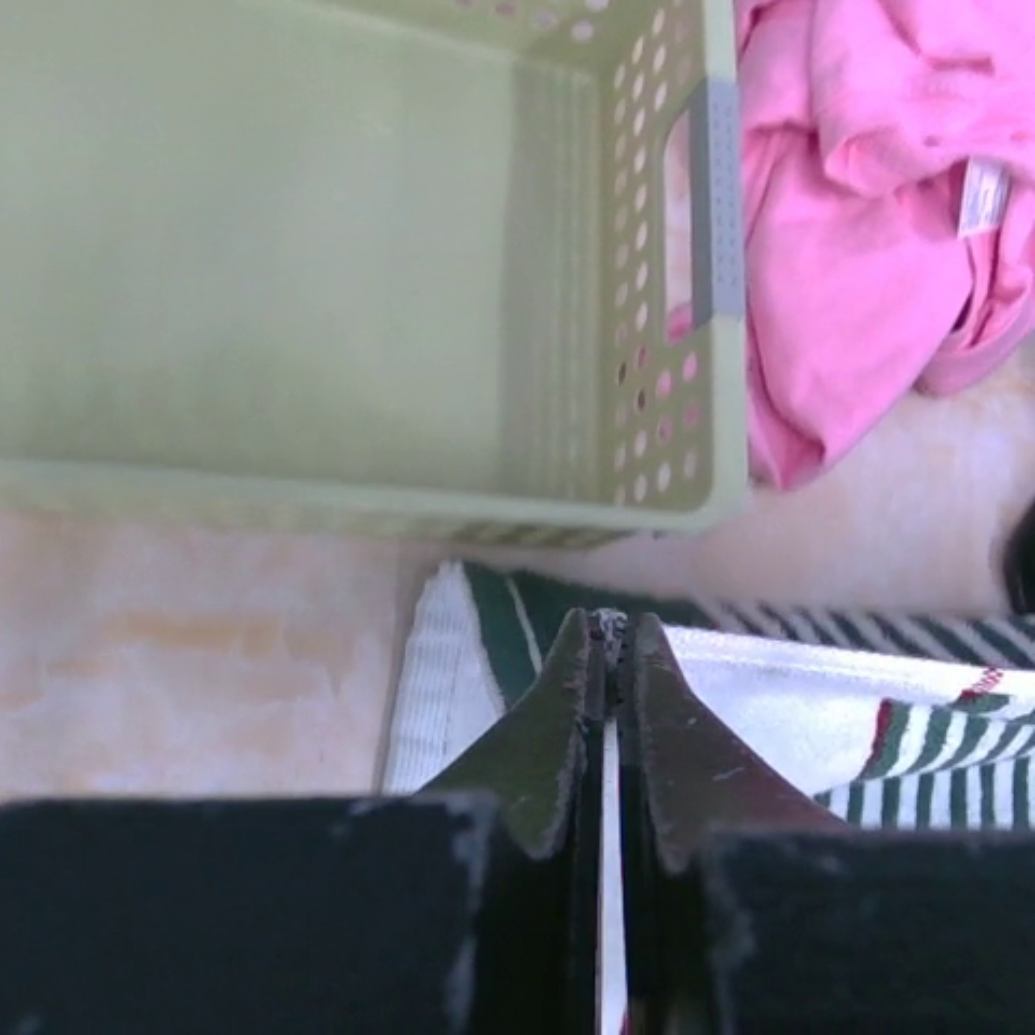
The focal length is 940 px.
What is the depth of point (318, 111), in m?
0.322
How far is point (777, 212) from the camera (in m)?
0.359
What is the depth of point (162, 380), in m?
0.286
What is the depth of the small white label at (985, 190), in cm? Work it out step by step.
Real span ≈ 2.6 cm
Opposite edges: (980, 232), (989, 161)
Span in pixels = √((989 - 980)² + (232 - 161)²) = 72 px
Distance = focal length × real span / span in pixels = 940 × 2.6 / 72 = 33.9 cm
